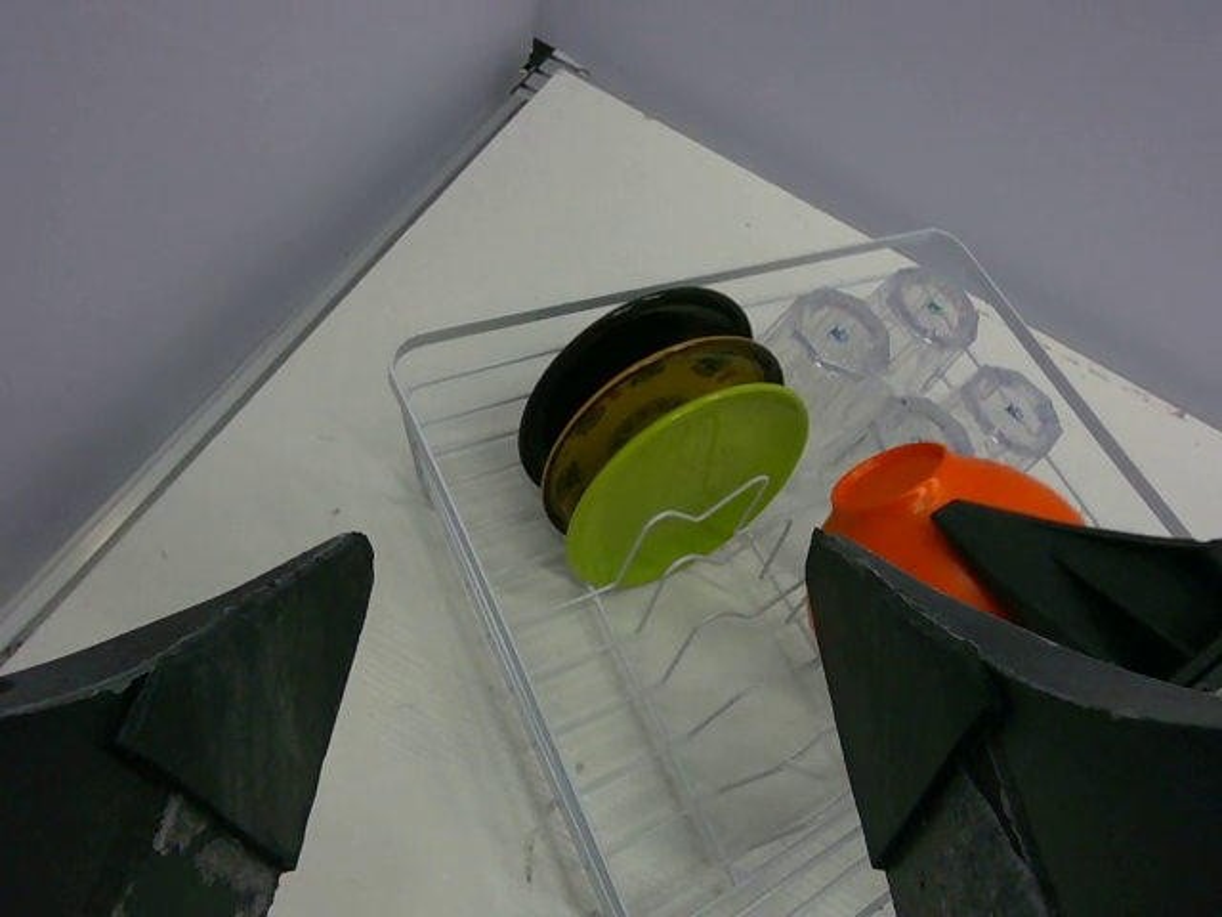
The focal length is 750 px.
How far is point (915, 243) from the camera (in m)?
0.678
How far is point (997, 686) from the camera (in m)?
0.078
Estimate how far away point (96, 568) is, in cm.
37.7
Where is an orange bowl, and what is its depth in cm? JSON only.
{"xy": [884, 505], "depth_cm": 27.6}
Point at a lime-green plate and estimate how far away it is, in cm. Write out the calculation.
Location: (736, 434)
Edges: (573, 569), (799, 400)
Apparent size = √((799 - 573)² + (569 - 400)²) = 282 px
Actual size ≈ 14.6 cm
Distance = focal length · actual size / apparent size = 750 · 14.6 / 282 = 38.8 cm
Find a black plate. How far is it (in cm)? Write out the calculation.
Location: (659, 319)
Edges: (520, 433), (722, 295)
Apparent size = √((722 - 520)² + (433 - 295)²) = 245 px
Actual size ≈ 12.7 cm
Distance = focal length · actual size / apparent size = 750 · 12.7 / 245 = 38.9 cm
